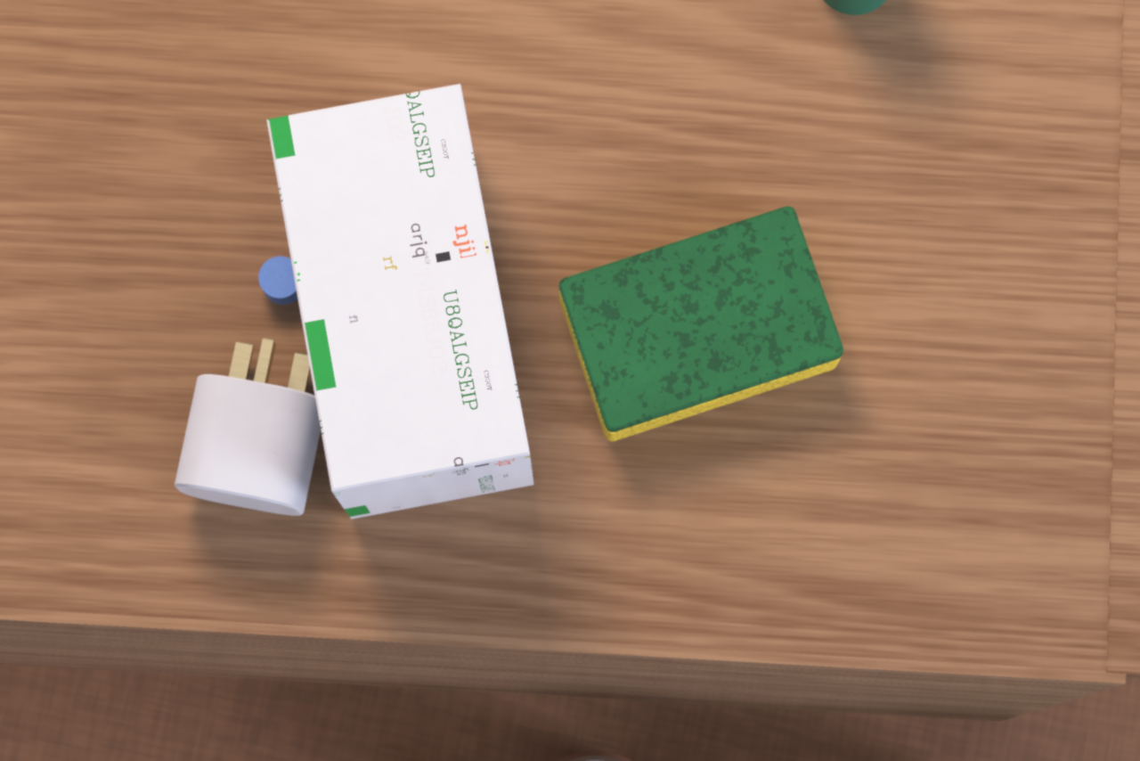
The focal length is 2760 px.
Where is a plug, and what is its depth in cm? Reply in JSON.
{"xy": [251, 436], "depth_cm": 97.5}
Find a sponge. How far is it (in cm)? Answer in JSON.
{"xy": [700, 323], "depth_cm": 99.3}
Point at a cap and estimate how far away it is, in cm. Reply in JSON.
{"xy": [278, 281], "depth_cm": 101.3}
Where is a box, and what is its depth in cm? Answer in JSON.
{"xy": [400, 302], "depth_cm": 94.1}
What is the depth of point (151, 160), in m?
1.034
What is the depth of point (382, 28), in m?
1.042
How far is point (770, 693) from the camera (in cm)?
118.6
